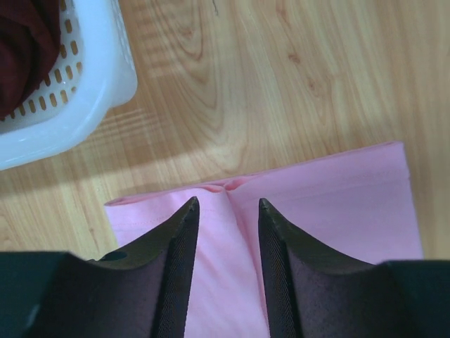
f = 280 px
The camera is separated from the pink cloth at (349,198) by 197 millimeters.
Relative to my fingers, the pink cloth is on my right.
